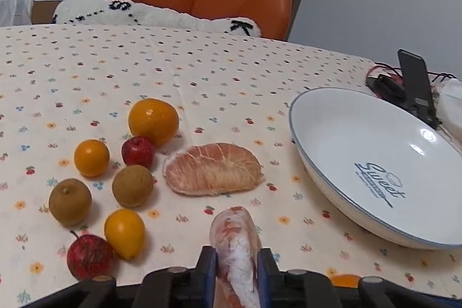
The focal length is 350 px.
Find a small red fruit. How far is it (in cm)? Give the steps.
Pixel: (138, 152)
Edges: (121, 149), (154, 154)
Size in pixels = √((154 - 121)² + (154 - 149)²) = 33 px
True size ≈ 2.3 cm
Distance from the camera = focal length × true size / size in pixels = 350 × 2.3 / 33 = 24.4 cm
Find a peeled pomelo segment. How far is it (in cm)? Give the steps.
Pixel: (215, 168)
Edges: (208, 144), (216, 194)
Size in pixels = √((216 - 208)² + (194 - 144)²) = 51 px
True size ≈ 3.5 cm
Distance from the camera = focal length × true size / size in pixels = 350 × 3.5 / 51 = 24.0 cm
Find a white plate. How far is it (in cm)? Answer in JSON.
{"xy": [393, 175], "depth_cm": 30.5}
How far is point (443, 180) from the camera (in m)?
0.303
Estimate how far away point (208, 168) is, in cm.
23.2
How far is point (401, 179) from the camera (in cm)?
30.3
